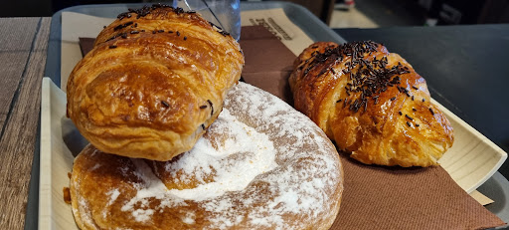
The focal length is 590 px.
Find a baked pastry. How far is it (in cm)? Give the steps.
Pixel: (152, 83)
Edge pixels: (77, 126), (230, 37)
Size in pixels = √((230 - 77)² + (126 - 37)²) = 177 px
Physical size ≈ 10.5 cm
Distance = focal length · physical size / size in pixels = 590 · 10.5 / 177 = 35.0 cm
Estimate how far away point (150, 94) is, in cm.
33.7
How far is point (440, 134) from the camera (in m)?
0.436
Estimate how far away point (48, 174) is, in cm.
36.8
